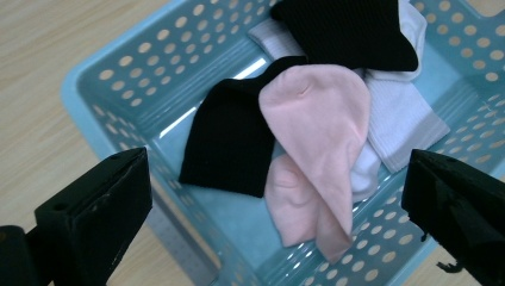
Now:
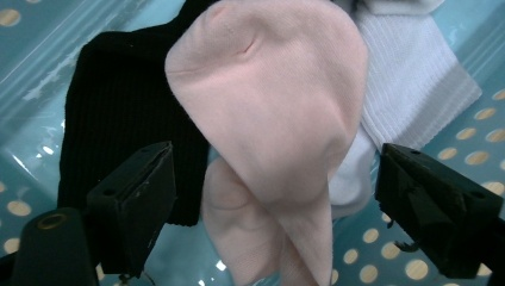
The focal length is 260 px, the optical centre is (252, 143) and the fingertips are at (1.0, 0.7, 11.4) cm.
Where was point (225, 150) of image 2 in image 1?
[287, 146]
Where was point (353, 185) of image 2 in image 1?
[365, 179]
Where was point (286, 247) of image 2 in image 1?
[322, 211]
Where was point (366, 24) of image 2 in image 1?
[371, 84]
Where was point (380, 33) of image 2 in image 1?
[380, 90]
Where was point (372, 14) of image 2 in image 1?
[374, 79]
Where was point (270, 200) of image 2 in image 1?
[315, 176]
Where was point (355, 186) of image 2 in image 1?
[367, 180]
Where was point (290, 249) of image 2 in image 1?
[325, 211]
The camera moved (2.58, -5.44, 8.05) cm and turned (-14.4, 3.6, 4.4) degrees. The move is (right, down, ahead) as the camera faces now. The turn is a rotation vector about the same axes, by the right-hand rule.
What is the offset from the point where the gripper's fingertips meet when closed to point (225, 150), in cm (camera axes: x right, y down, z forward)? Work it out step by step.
Same point in image 1: (287, 146)
Lens distortion: small
With the camera's turn undone = (287, 146) rotated by (14.4, -3.6, -4.4) degrees = (269, 78)
Parallax in y = 78 - 150 = -72 px
Pixels from centre = 78 - 143 = -65 px
Depth = (focal length · move down - pixels from centre · move ahead) / parallax = (260 · (-5.44) - (-65) · 8.05) / (-72) = (-1414.4 - (-523.25)) / (-72) = -891.15 / (-72) = 12.4 cm
Right of the camera = (x - centre x) · depth / focal length = (225 - 252) · 12.4 / 260 = -1.3 cm
Down from the camera = (y - centre y) · depth / focal length = (150 - 143) · 12.4 / 260 = 0.3 cm
From the fingertips = (right, down, depth) - fingertips = (-1.3, 0.3, 12.4) - (1.0, 0.7, 11.4) = (-2.3, -0.4, 1.0) cm
Would the fingertips close on that exact spot? maybe
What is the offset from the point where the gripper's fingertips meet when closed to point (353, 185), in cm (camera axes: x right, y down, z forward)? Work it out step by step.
Same point in image 1: (365, 179)
Lens distortion: small
With the camera's turn undone = (365, 179) rotated by (14.4, -3.6, -4.4) degrees = (346, 105)
Parallax in y = 105 - 185 = -80 px
Pixels from centre = 105 - 143 = -38 px
Depth = (focal length · move down - pixels from centre · move ahead) / parallax = (260 · (-5.44) - (-38) · 8.05) / (-80) = (-1414.4 - (-305.9)) / (-80) = -1108.5 / (-80) = 13.9 cm
Right of the camera = (x - centre x) · depth / focal length = (353 - 252) · 13.9 / 260 = 5.4 cm
Down from the camera = (y - centre y) · depth / focal length = (185 - 143) · 13.9 / 260 = 2.2 cm
From the fingertips = (right, down, depth) - fingertips = (5.4, 2.2, 13.9) - (1.0, 0.7, 11.4) = (4.4, 1.5, 2.5) cm
Would the fingertips close on that exact spot? no
